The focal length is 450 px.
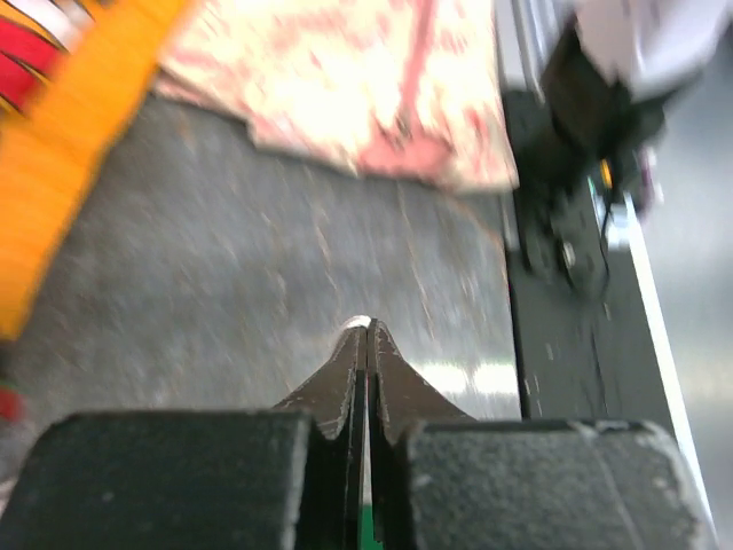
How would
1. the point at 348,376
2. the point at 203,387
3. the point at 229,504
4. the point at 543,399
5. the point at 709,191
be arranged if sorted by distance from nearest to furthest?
the point at 229,504, the point at 348,376, the point at 203,387, the point at 543,399, the point at 709,191

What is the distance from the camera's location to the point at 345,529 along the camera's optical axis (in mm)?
68

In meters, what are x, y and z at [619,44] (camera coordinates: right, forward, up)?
(0.138, 0.249, 0.130)

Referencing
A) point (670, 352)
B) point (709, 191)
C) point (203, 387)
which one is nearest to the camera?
point (203, 387)

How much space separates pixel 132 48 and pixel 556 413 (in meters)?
0.421

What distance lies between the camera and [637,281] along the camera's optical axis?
381 millimetres

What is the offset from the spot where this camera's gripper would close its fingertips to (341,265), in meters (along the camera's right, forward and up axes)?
(-0.023, 0.200, 0.027)

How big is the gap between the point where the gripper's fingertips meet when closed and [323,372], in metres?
0.051

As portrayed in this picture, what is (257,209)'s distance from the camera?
0.357m

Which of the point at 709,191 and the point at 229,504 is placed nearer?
the point at 229,504

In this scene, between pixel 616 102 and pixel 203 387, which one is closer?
pixel 616 102

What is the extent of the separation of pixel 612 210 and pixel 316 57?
0.292 metres

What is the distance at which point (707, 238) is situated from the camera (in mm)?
412

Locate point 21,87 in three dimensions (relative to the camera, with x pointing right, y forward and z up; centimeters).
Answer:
(-21.1, 26.7, 11.3)

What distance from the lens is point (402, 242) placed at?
365mm

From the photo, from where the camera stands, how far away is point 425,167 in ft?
1.151

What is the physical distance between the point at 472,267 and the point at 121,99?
0.292m

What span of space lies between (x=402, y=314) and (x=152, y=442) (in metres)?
0.312

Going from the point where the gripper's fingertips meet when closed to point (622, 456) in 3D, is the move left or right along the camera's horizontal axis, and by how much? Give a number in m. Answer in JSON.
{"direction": "right", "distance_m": 0.019}

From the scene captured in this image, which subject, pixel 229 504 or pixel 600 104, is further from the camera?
pixel 600 104

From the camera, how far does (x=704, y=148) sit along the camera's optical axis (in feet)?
1.498

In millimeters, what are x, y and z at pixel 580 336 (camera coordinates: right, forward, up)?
(164, 354, -47)

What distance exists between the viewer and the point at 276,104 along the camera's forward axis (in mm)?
350

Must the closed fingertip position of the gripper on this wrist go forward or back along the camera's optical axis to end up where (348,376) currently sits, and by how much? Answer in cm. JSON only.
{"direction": "back", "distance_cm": 5.4}

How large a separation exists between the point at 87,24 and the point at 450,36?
278mm

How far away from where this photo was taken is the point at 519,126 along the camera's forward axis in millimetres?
418

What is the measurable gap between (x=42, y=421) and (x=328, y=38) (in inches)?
14.09
